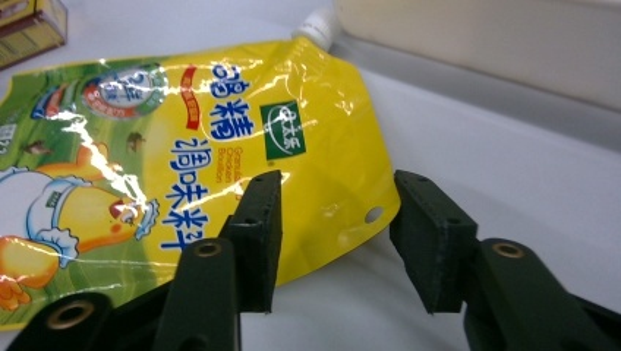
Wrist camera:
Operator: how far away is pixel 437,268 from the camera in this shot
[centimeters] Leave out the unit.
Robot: 7.3
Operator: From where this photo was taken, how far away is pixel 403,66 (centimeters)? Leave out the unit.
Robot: 16.9
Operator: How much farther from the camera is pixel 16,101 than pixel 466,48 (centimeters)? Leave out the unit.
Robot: 3.2
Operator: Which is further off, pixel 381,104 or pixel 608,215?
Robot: pixel 381,104
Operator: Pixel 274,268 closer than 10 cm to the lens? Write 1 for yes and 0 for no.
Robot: 1
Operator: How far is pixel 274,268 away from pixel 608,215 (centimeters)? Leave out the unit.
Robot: 12.3
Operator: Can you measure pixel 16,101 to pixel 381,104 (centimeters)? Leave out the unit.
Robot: 20.0
